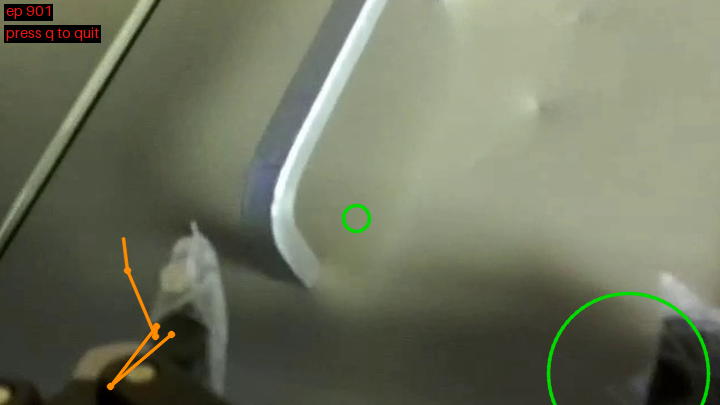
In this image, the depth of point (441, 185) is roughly 19.1 cm.
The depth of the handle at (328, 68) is 18.1 cm.
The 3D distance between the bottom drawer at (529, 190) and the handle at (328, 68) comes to 5.1 cm.
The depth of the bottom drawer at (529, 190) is 18.4 cm.
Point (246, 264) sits 19.5 cm from the camera.
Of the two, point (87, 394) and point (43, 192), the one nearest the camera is point (87, 394).
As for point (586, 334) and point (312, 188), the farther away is point (312, 188).
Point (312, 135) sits 17.9 cm from the camera.
